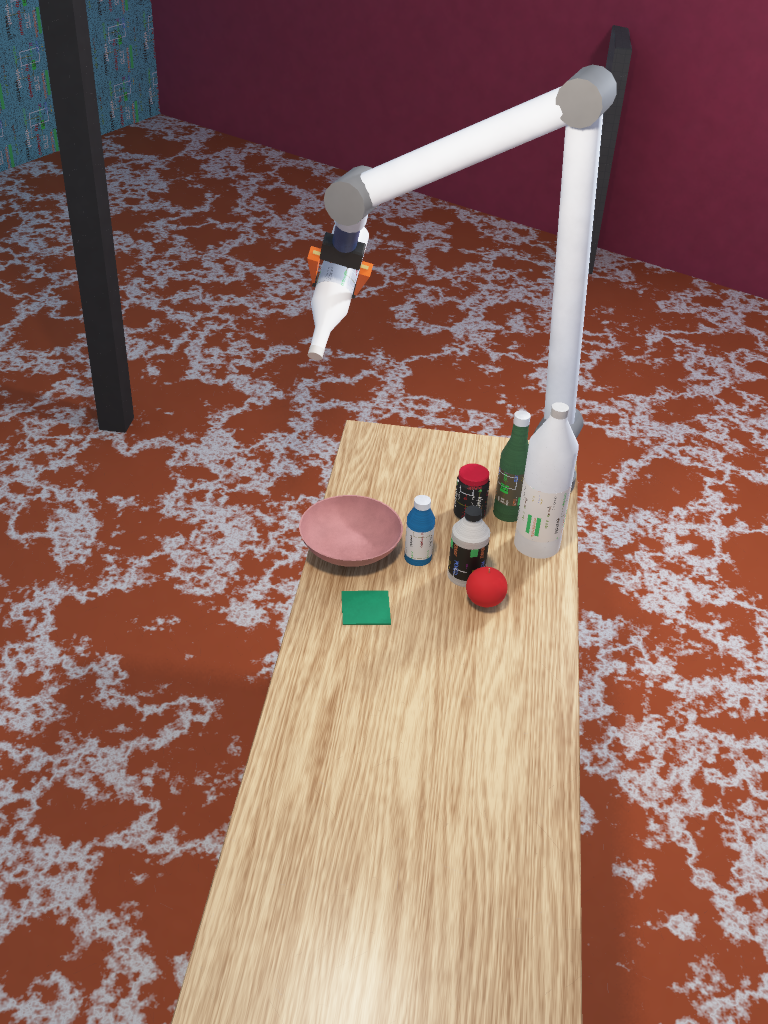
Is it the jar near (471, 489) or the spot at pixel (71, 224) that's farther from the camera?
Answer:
the spot at pixel (71, 224)
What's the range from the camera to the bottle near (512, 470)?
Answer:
2.07 m
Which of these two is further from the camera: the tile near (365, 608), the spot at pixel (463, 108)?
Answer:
the spot at pixel (463, 108)
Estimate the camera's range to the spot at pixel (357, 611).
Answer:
1.92 m
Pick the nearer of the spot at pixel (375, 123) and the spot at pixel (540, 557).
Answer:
the spot at pixel (540, 557)
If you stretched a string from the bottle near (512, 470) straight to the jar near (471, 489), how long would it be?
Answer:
0.09 m
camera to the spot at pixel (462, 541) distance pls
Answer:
1.93 m
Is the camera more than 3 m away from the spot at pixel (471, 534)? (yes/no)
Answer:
no
